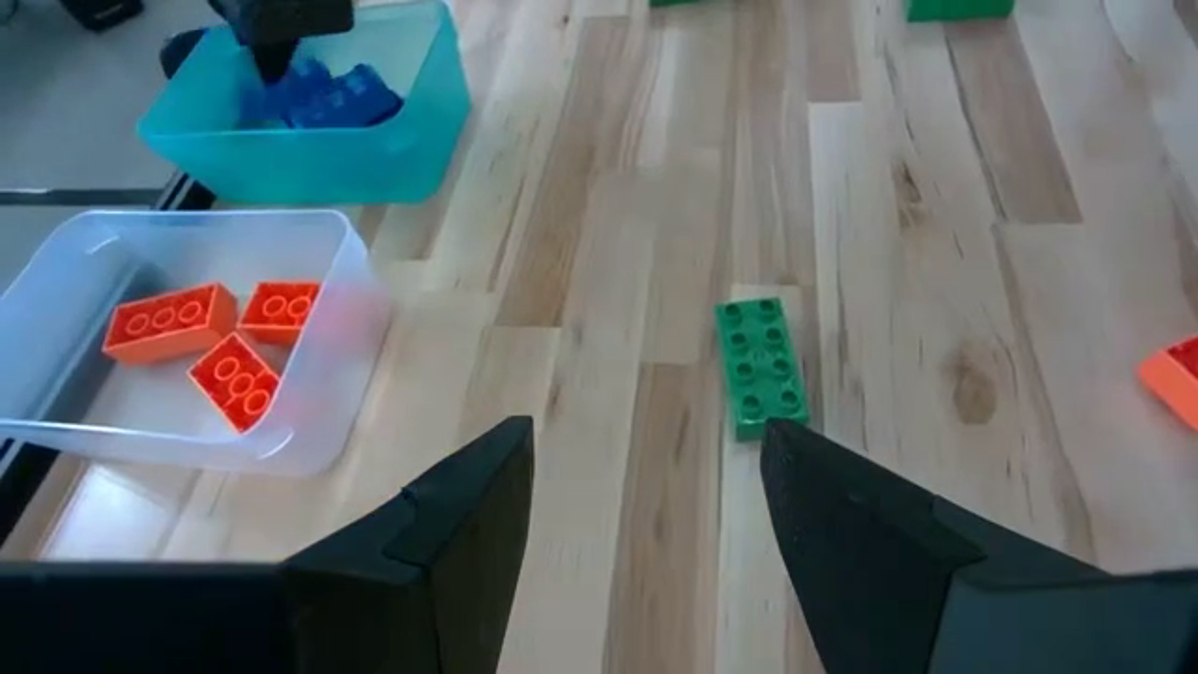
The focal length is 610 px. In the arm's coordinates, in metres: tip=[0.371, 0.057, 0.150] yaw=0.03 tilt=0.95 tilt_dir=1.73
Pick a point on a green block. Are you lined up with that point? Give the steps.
Green block: pixel (762, 366)
Going straight down, the gripper lands at: (701, 610)
Gap right in the image: about 0.037 m
Gap up in the image: about 0.096 m
Image right, in the arm's axes = (cos(yaw), sin(yaw)) = (cos(0.03), sin(0.03)) = (1.000, 0.030)
Image up, in the arm's axes = (-sin(yaw), cos(yaw)) = (-0.030, 1.000)
Move = gap right * image right + gap up * image up = 0.037 * (1.000, 0.030) + 0.096 * (-0.030, 1.000) = (0.034, 0.097) m
Goal = tip + move = (0.371, 0.057) + (0.034, 0.097) = (0.405, 0.154) m
Distance to move = sqrt(0.034^2 + 0.097^2) = 0.103 m
Lined up (within 0.02 m)? 0.103 >= 0.02, so no
